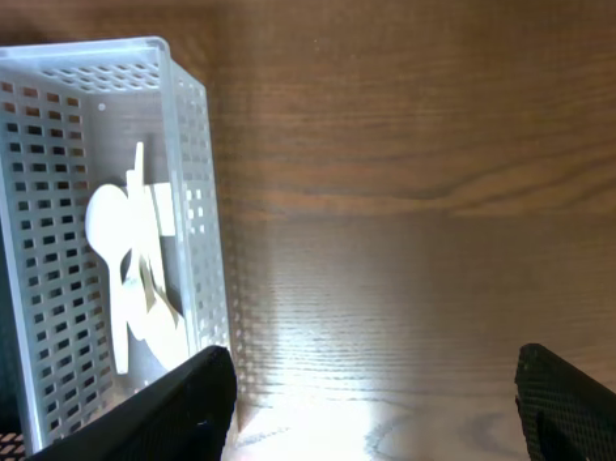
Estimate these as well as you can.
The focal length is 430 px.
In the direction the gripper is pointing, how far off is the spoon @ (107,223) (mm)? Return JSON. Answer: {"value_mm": 252}
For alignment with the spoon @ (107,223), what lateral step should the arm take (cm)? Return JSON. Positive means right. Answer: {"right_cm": -22.2}
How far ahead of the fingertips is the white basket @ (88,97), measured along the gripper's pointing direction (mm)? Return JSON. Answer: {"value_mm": 293}
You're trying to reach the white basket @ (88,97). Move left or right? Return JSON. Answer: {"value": "left"}
